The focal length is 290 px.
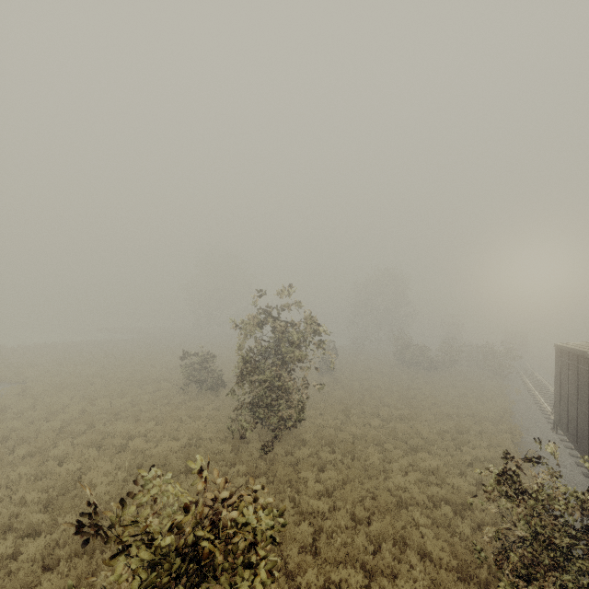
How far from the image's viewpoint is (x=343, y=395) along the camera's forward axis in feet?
68.5

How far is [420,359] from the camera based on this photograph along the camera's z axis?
3431 centimetres

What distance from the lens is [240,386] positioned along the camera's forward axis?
12031 mm

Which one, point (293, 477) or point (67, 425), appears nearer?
point (293, 477)

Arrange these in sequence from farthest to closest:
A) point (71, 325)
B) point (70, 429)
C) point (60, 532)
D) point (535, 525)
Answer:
point (71, 325), point (70, 429), point (60, 532), point (535, 525)

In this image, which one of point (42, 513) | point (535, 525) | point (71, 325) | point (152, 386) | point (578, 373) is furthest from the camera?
point (71, 325)

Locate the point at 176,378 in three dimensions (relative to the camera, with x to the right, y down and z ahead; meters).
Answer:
(-9.25, 6.59, 23.05)

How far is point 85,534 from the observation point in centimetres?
395

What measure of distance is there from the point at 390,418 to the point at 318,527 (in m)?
10.1

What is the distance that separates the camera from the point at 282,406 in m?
11.3

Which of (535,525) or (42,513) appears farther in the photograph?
(42,513)

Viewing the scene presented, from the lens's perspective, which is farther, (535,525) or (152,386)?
(152,386)

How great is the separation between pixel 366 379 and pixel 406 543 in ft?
65.4

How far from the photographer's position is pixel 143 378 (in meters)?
21.4

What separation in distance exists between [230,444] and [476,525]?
9.10 m

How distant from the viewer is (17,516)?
311 inches
